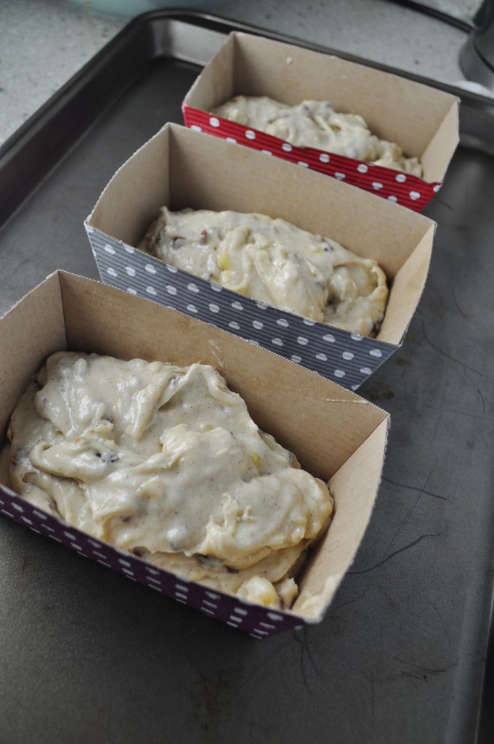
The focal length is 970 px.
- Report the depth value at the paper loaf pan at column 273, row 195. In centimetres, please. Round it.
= 46
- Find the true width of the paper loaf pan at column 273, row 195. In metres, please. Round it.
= 0.08
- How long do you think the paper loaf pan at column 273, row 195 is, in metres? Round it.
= 0.15
